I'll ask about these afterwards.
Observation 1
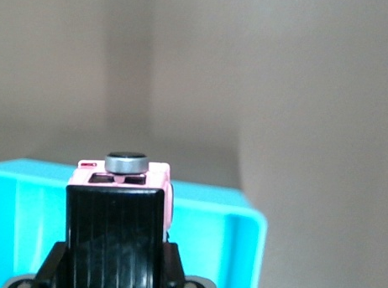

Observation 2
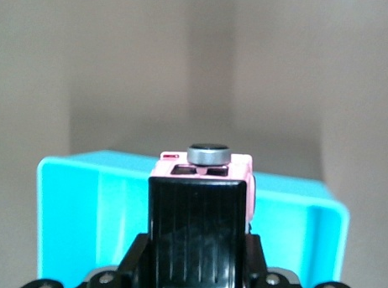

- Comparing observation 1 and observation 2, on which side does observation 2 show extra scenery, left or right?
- left
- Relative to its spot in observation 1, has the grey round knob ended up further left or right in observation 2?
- right
